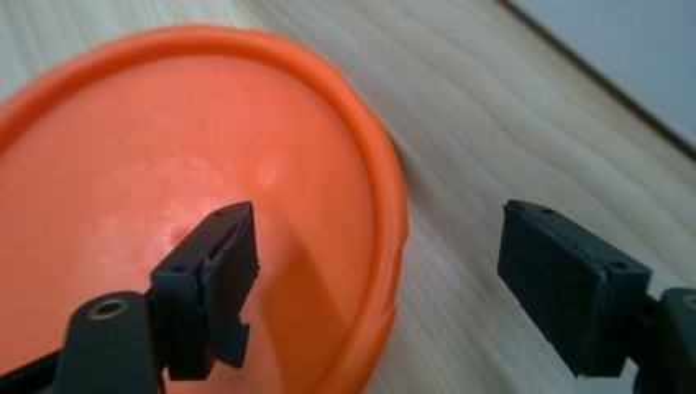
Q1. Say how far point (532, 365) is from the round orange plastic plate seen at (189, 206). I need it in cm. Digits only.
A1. 11.0

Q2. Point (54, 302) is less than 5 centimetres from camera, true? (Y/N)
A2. N

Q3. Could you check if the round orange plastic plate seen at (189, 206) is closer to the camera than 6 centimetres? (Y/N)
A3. N

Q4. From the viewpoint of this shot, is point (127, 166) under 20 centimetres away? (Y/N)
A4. Y

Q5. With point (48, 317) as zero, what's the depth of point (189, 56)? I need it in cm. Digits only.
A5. 4.0

